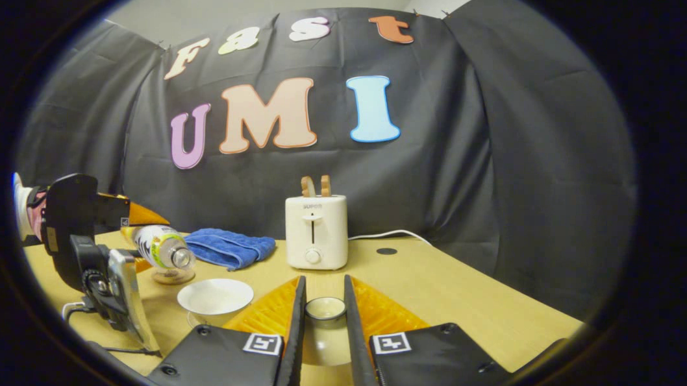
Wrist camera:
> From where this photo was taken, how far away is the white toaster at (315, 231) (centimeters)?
44.1 cm
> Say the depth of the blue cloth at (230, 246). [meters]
0.476 m
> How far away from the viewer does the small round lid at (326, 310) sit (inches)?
4.6 in
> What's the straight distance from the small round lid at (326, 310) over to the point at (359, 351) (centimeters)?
6.1 cm
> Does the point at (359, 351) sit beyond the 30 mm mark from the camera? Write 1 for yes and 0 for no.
1
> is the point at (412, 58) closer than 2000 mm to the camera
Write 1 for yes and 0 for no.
1
